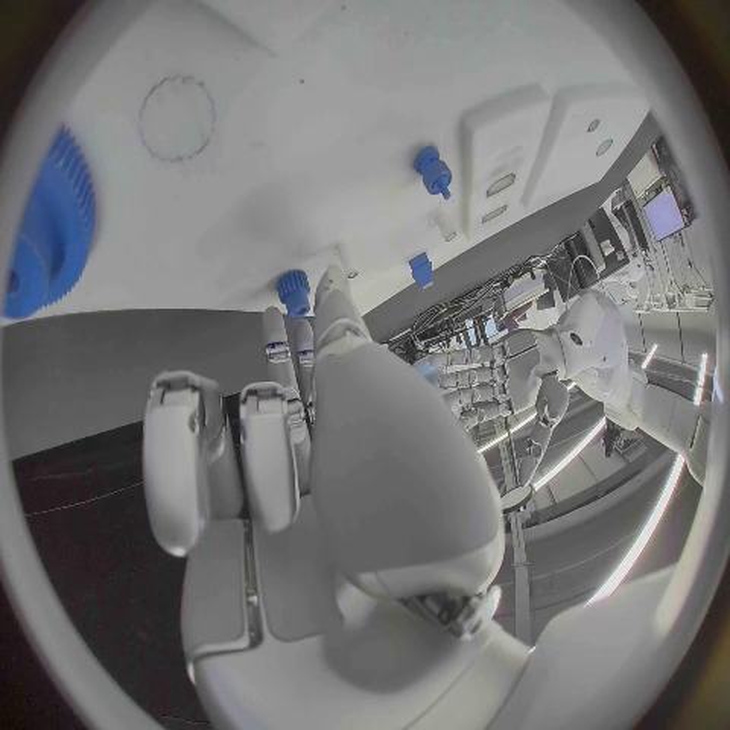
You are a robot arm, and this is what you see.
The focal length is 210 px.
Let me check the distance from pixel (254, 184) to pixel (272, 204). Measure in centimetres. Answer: Somewhere around 1.3 centimetres.
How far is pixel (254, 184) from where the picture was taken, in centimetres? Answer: Close to 5.9 centimetres.
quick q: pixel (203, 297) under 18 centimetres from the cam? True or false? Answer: true
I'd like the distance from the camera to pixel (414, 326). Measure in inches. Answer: 21.6 inches from the camera.
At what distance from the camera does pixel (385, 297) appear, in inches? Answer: I'd estimate 9.8 inches.
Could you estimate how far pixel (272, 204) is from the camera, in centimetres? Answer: Somewhere near 7.2 centimetres.
